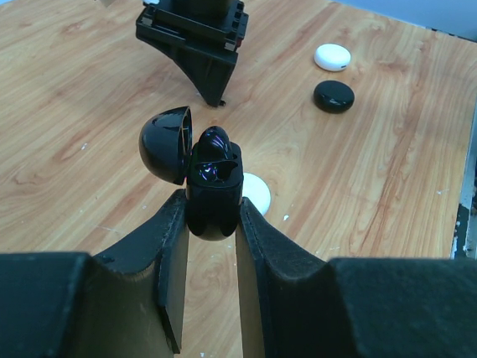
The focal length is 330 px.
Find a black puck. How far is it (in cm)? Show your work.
Location: (332, 95)
Edges: (313, 96), (354, 96)
Size in the image = 354 - 313 = 41 px
True size ≈ 4.7 cm
Depth = focal length * true size / size in the image = 330 * 4.7 / 41 = 37.8 cm
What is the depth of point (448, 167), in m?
0.350
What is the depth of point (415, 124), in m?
0.393
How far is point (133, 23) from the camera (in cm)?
52.0
